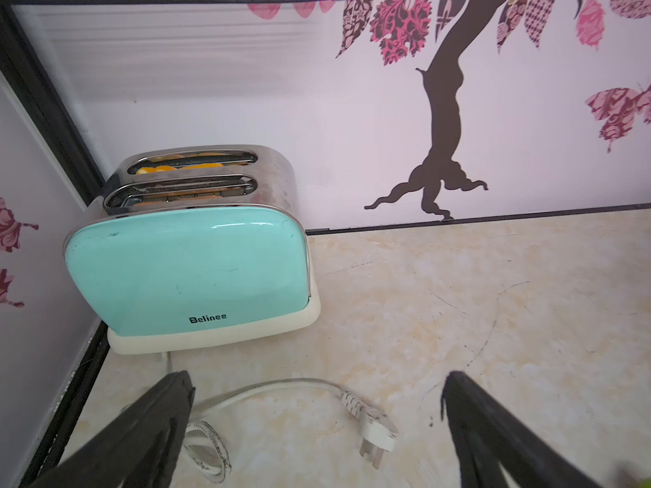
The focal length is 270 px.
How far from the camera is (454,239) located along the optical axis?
52.4 centimetres

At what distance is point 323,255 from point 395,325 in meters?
0.163

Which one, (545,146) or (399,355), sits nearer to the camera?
(399,355)

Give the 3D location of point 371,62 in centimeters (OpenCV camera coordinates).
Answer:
(6.6, -24.9, 39.4)

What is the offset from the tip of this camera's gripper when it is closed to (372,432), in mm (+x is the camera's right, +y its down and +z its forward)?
(51, 126, 179)

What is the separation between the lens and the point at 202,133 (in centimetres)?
41.8

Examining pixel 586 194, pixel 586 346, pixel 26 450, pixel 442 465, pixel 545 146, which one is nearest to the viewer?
pixel 442 465

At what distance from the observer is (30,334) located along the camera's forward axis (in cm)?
32.5

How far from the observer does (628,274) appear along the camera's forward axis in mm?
476

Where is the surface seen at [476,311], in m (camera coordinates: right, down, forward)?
(0.221, 0.093, 0.418)

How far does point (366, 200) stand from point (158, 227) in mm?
385

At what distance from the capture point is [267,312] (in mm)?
347

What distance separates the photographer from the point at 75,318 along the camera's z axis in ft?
1.284

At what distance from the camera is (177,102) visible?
385 millimetres

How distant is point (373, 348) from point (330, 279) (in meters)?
0.123

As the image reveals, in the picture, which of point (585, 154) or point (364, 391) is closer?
point (364, 391)

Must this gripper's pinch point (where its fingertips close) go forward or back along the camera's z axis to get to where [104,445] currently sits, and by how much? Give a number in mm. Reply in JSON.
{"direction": "back", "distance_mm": 33}

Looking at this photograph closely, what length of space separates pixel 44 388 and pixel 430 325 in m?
0.521

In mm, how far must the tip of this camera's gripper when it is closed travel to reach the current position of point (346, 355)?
282

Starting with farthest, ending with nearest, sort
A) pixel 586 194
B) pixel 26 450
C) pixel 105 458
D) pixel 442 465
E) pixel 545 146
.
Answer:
pixel 586 194 > pixel 545 146 > pixel 26 450 > pixel 442 465 > pixel 105 458

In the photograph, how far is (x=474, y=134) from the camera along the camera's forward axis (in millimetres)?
491

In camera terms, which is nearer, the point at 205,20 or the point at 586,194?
the point at 205,20

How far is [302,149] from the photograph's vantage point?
1.509 feet

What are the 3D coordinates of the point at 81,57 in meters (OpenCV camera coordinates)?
(-0.322, -0.230, 0.333)

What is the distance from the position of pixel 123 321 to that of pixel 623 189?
37.55 inches

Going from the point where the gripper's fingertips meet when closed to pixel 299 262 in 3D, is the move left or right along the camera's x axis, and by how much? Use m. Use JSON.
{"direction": "left", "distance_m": 0.025}

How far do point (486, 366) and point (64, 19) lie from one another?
0.664 m
